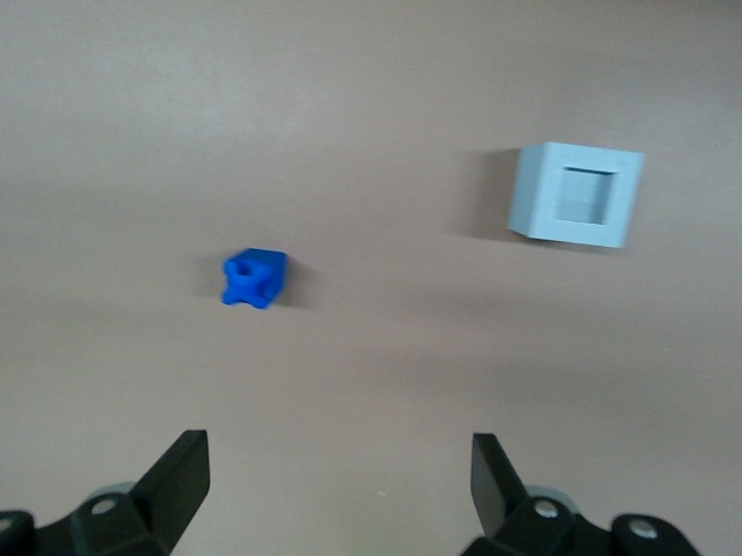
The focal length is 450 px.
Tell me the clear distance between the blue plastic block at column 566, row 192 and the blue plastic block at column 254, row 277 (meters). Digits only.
0.247
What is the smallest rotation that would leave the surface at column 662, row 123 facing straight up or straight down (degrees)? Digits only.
0
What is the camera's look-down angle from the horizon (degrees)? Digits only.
78
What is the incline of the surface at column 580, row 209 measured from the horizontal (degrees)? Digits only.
4
